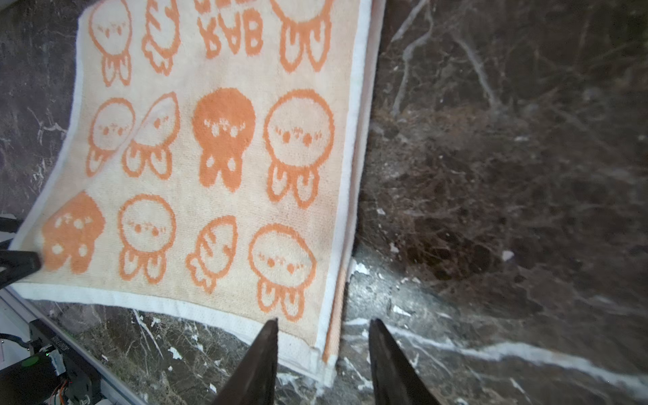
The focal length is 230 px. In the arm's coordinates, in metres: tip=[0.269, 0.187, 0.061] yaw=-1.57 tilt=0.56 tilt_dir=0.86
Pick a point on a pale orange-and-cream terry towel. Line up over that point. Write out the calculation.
Pale orange-and-cream terry towel: pixel (192, 215)
Where the gripper would land: (355, 279)
Error right in the picture ≈ -0.121 m
Error up in the picture ≈ 0.032 m
Picture right, in the arm's axes = (cos(yaw), sin(yaw)) = (cos(-1.57), sin(-1.57)) = (0.001, -1.000)
Picture up, in the arm's axes = (-sin(yaw), cos(yaw)) = (1.000, 0.001)
Move = error right × picture right + error up × picture up = -0.121 × (0.001, -1.000) + 0.032 × (1.000, 0.001) = (0.032, 0.121) m
Target = tip + move = (0.269, 0.187) + (0.032, 0.121) = (0.301, 0.308) m
Distance to move = √(0.032² + 0.121²) = 0.125 m
Lined up to begin with (within 0.02 m)? 0.125 ≥ 0.02, so no
